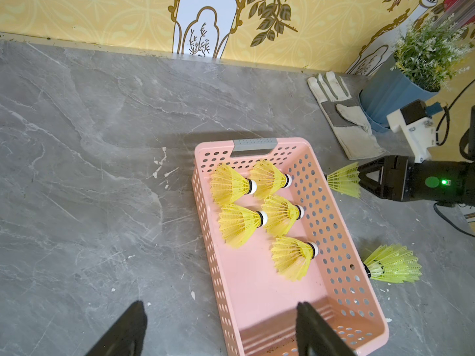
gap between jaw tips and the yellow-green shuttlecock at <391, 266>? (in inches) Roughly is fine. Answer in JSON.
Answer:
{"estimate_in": 17}
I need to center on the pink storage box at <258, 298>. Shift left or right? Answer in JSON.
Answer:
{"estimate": "right"}
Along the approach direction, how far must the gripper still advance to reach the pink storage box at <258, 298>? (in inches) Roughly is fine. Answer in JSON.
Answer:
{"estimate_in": 7}
